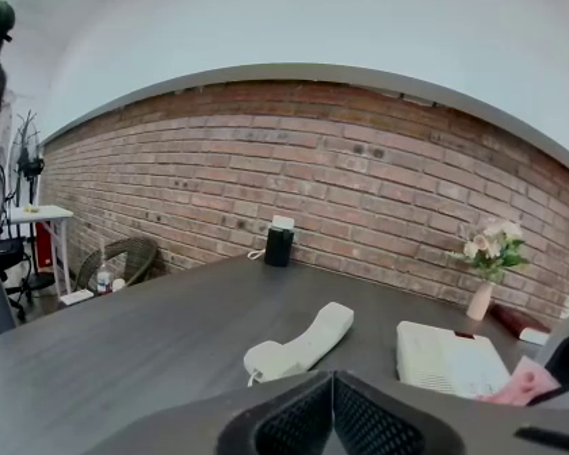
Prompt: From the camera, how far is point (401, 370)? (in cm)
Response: 17.6 cm

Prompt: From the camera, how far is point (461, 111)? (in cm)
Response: 53.7 cm

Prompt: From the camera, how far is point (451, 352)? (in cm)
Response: 16.8 cm

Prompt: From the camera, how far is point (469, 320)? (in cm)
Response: 40.5 cm

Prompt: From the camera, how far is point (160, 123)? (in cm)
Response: 103.8 cm

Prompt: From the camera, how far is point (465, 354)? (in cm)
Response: 16.2 cm

